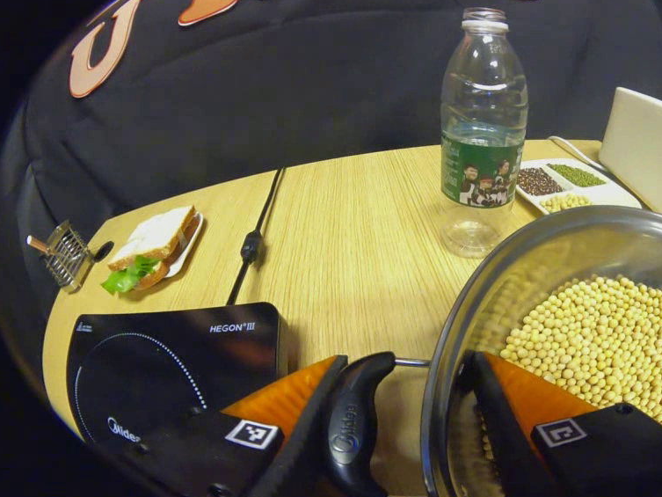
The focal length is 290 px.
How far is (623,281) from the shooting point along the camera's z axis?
0.12 metres

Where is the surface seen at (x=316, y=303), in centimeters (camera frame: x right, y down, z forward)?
(-1.3, 4.8, 21.2)

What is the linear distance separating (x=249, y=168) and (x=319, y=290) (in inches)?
13.69

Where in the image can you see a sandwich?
[153,249]

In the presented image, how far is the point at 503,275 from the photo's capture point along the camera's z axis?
0.12 m

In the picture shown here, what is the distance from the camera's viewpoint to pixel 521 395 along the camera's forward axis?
76mm

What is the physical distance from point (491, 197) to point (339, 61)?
33.9 centimetres

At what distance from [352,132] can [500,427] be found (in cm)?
45.5

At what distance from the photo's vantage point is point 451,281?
0.19 meters

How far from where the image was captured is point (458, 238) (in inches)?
7.81

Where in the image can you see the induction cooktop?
(166, 368)

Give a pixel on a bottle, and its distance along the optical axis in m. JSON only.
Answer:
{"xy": [483, 130], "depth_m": 0.128}

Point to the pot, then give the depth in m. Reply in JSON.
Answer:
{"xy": [606, 359], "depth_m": 0.092}

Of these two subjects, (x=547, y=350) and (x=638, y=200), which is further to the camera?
(x=638, y=200)

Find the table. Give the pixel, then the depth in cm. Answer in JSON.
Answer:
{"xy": [360, 244], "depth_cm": 25.1}

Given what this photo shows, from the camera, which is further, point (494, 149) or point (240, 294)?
point (240, 294)

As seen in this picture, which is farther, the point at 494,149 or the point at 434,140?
the point at 434,140

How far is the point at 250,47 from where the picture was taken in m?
0.31

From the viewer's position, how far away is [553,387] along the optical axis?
72mm

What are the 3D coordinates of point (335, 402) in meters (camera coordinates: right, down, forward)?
(-0.003, 0.070, 0.098)

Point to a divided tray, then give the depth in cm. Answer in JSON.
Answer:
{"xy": [571, 183], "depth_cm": 21.4}

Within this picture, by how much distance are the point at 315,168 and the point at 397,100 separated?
17.6cm

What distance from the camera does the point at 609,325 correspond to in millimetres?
105
